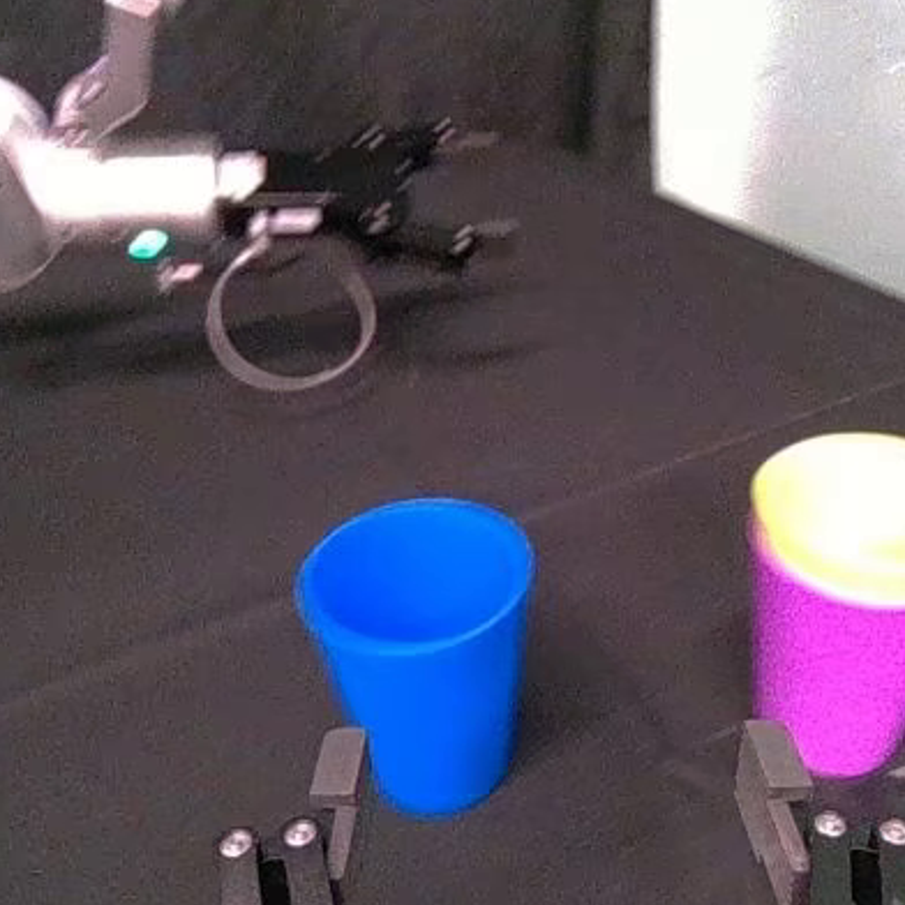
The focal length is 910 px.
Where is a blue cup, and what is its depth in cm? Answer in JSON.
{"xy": [419, 647], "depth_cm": 22.7}
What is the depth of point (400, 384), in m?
0.52
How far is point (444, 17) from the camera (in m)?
0.87
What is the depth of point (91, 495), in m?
0.43
